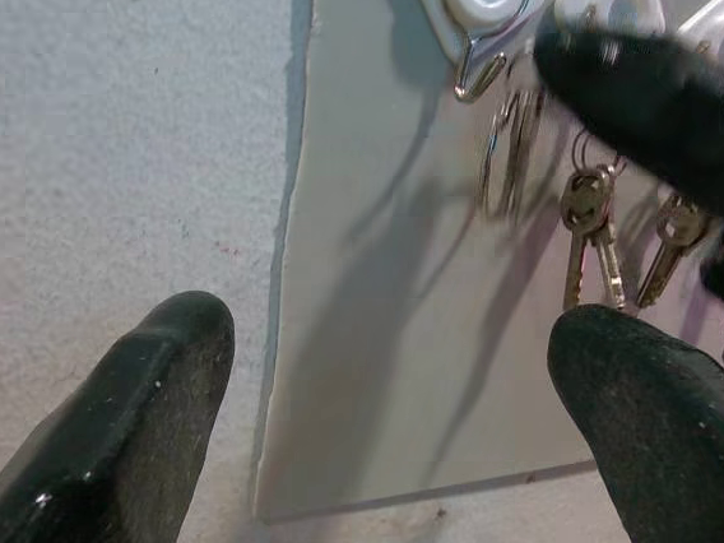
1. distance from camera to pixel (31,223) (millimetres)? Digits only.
134
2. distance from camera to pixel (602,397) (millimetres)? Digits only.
84
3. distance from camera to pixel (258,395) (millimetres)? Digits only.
176
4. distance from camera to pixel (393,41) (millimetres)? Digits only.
153
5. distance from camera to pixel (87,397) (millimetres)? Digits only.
63
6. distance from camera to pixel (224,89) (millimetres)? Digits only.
142
